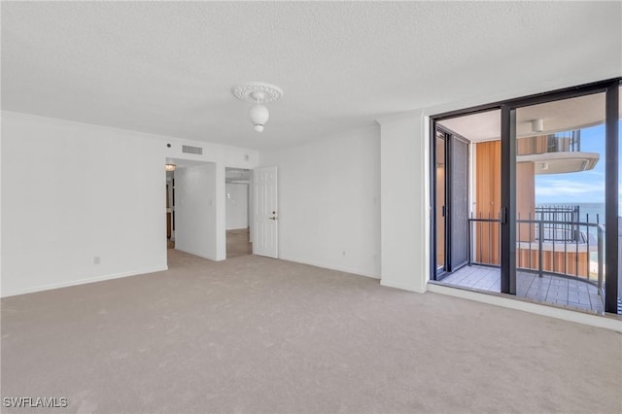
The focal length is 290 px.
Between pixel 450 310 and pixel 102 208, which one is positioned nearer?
pixel 450 310

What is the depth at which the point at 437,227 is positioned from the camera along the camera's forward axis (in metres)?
4.58

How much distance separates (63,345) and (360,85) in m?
3.72

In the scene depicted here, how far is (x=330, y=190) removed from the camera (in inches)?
217

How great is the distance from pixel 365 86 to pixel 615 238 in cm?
289

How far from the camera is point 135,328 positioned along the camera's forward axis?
288 cm

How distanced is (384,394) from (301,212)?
14.4ft

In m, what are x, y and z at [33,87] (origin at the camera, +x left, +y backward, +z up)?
(2.93, -3.06, 1.26)

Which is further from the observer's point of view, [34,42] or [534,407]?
[34,42]

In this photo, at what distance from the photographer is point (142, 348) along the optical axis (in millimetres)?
2506

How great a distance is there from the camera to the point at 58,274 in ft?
14.1

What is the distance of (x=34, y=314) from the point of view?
325cm

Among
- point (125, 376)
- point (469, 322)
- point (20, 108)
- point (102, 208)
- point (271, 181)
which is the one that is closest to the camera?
point (125, 376)

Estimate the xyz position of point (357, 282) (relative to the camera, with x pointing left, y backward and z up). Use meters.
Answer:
(-0.73, -4.56, -1.18)

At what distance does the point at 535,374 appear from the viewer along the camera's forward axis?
82.4 inches

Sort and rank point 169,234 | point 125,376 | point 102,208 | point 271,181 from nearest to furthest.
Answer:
1. point 125,376
2. point 102,208
3. point 271,181
4. point 169,234

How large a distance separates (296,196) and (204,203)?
2123 millimetres

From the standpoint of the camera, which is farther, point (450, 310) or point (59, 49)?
point (450, 310)

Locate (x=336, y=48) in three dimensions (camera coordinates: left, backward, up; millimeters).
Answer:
(-203, -2287, 1254)

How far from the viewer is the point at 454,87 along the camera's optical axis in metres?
3.18

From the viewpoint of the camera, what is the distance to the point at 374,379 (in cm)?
206

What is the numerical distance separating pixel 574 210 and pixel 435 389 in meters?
5.20

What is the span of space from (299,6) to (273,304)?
3.03m
